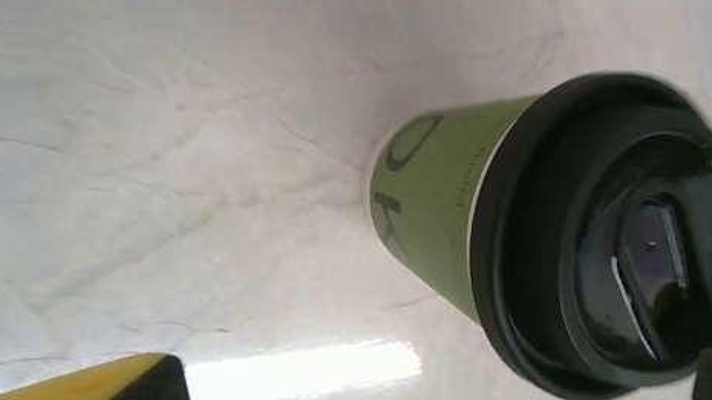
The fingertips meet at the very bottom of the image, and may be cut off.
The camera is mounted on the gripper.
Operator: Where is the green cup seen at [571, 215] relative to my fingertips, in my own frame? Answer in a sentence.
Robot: I'd say 3.0 centimeters right, 0.2 centimeters up and 4.7 centimeters forward.
